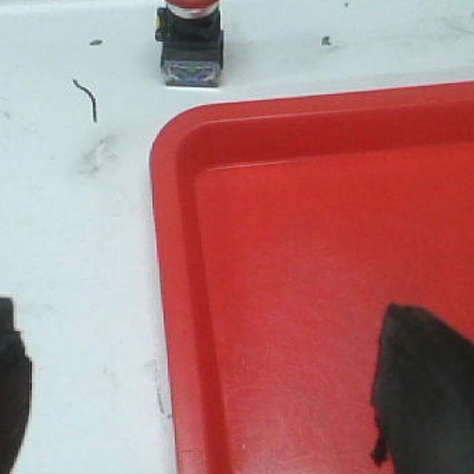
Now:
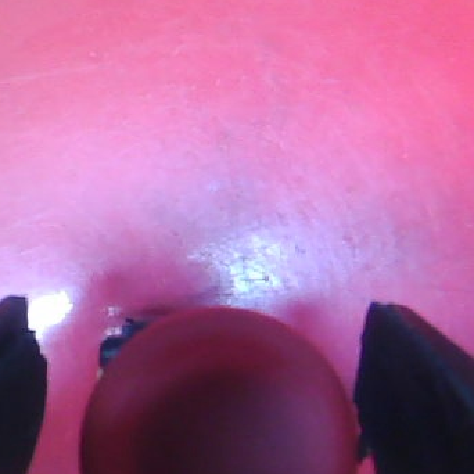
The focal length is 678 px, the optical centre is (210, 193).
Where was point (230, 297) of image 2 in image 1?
hidden
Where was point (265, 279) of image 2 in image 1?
hidden
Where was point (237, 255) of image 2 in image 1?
hidden
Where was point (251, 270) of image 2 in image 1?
hidden
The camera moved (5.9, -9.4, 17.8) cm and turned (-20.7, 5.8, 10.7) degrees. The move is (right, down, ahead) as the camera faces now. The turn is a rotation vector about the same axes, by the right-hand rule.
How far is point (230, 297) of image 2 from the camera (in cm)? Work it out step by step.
Same point in image 1: hidden, so can't triangulate
Depth ≈ 16.9 cm
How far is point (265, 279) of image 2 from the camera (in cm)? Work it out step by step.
Same point in image 1: hidden, so can't triangulate
Depth ≈ 17.1 cm
